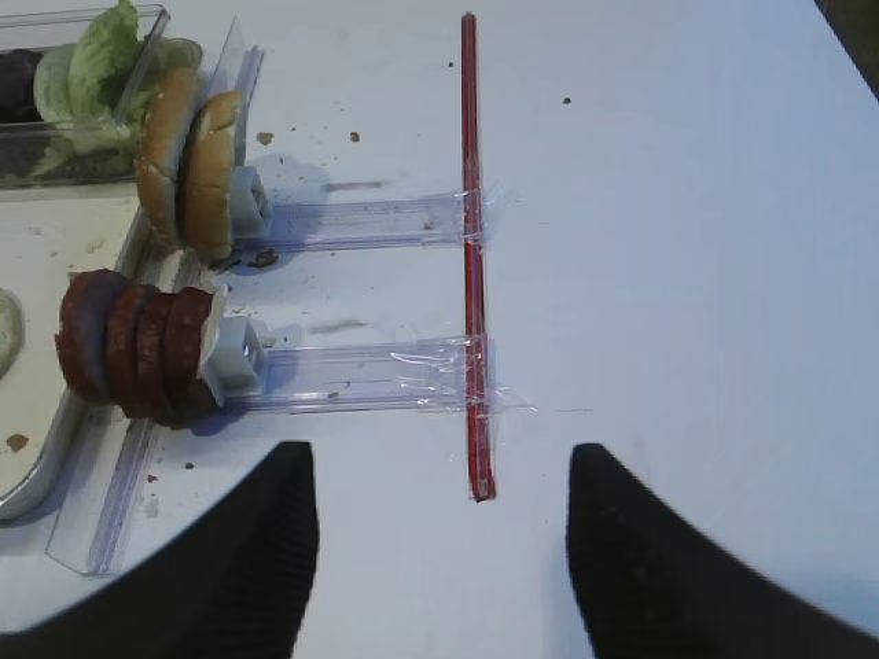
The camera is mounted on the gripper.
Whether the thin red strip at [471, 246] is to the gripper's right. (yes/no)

yes

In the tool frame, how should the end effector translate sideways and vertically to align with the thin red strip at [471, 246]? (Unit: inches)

To center the thin red strip at [471, 246] on the tool axis, the gripper moves 0.7 in right and 1.4 in down.

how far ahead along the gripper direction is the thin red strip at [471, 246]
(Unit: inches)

The thin red strip at [471, 246] is 11.0 in ahead.

